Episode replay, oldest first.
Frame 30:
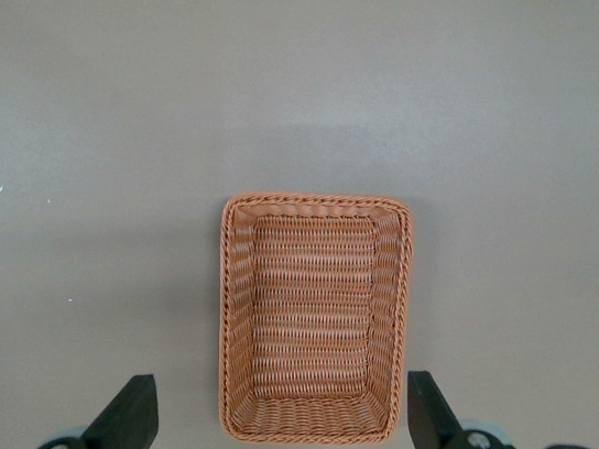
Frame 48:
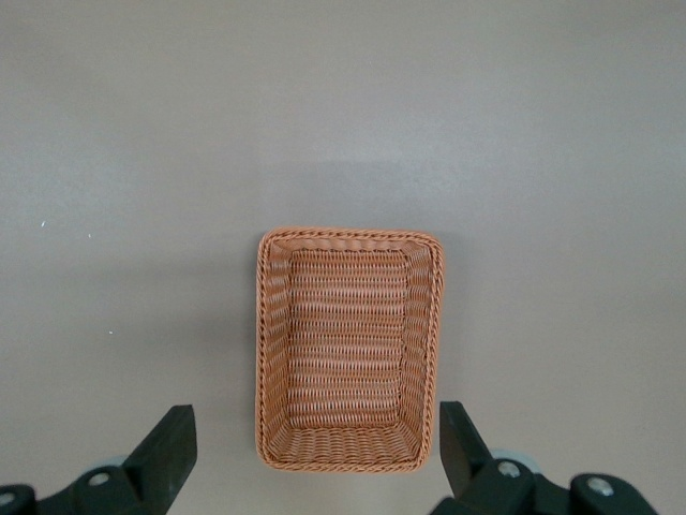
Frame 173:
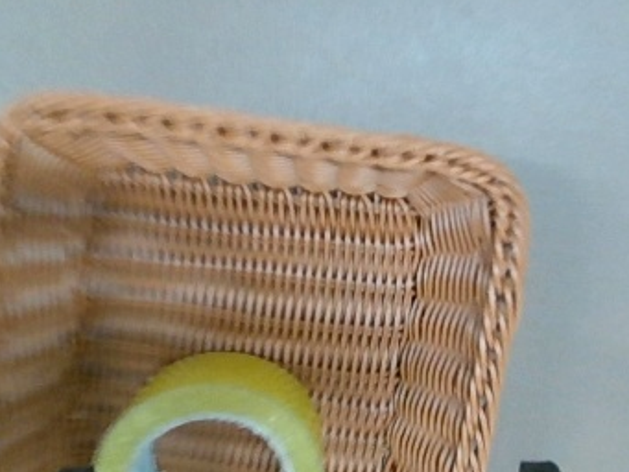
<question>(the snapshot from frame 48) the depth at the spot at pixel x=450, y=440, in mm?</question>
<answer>136mm</answer>
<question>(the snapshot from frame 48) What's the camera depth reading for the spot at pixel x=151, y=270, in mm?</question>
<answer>596mm</answer>
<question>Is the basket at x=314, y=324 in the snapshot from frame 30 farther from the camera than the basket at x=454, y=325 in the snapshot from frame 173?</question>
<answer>yep</answer>
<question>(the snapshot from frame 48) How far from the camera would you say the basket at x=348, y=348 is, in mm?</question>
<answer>612mm</answer>
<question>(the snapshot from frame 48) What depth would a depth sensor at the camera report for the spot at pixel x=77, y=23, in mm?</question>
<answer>552mm</answer>
